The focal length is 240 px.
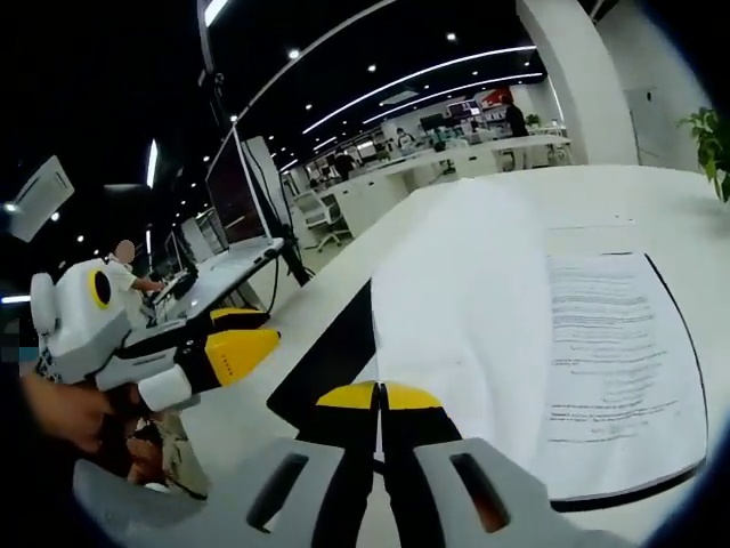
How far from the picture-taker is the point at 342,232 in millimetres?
3210

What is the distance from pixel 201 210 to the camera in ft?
14.284

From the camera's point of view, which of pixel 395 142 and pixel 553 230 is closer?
pixel 553 230

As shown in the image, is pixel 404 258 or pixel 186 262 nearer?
pixel 404 258

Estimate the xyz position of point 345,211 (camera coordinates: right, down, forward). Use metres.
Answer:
(-0.360, -0.836, 2.837)

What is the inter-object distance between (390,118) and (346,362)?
664.5 cm

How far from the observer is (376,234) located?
2.211 ft

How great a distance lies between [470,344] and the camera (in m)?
0.225

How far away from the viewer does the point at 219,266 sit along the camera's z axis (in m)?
0.520

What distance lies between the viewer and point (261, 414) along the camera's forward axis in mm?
243

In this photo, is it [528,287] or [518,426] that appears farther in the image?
[528,287]

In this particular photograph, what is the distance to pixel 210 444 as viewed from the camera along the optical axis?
8.28 inches

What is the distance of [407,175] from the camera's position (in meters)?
2.864

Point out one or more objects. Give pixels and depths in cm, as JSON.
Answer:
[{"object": "sheet", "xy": [457, 287], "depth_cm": 31.9}]

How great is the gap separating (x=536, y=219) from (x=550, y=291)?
25.1 centimetres

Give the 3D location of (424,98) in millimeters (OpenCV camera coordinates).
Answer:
(1313, -4750, 4894)

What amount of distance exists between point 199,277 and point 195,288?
13.3 centimetres

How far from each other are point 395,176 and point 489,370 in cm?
272.9
